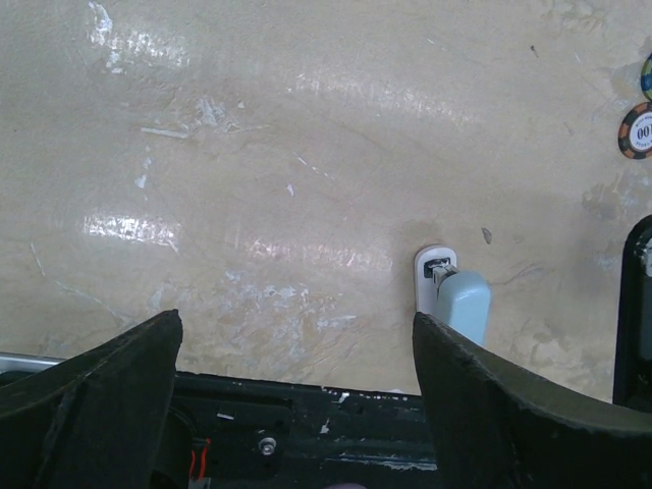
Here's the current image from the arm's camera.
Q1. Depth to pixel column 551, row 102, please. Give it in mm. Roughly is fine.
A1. Looks like 295 mm.

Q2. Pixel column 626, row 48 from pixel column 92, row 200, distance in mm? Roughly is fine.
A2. About 357 mm.

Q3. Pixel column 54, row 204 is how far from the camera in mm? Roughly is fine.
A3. Approximately 254 mm.

